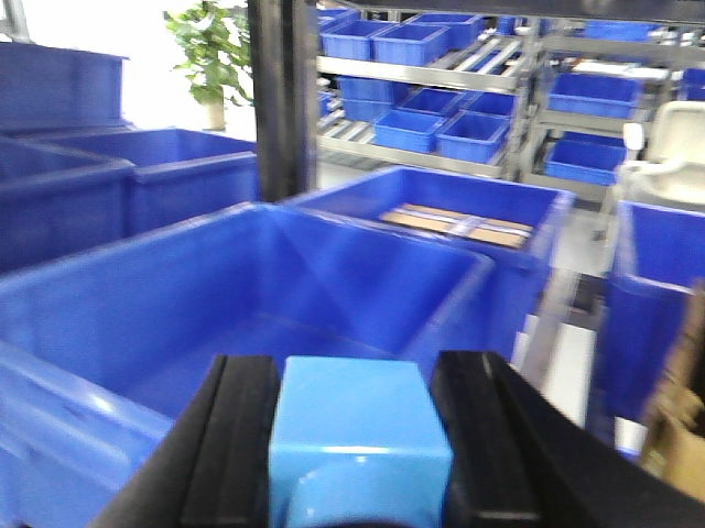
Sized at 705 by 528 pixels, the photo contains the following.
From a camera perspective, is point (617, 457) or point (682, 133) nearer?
point (617, 457)

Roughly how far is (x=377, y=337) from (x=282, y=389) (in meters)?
0.60

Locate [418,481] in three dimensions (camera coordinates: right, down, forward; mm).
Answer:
(11, 37, 86)

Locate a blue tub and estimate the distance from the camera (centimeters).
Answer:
(166, 298), 57.6 centimeters

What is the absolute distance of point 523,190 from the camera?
3.424 ft

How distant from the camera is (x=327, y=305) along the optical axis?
2.366 feet

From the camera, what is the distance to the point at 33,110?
44.27 inches

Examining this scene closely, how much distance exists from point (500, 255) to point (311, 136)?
488mm

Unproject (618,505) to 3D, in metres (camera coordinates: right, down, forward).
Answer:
(0.034, 0.032, 0.069)

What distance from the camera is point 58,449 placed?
32.6cm

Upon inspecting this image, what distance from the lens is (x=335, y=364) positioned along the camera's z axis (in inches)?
4.37

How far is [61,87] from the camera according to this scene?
3.791 ft

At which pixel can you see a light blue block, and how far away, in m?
[358,441], 0.089 m

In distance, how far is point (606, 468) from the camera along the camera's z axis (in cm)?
7.8

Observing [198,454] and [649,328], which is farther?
[649,328]

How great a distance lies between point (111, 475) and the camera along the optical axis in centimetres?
32.5

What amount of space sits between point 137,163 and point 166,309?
72.8 centimetres

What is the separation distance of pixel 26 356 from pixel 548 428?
0.34 metres

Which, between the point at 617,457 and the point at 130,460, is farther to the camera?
the point at 130,460
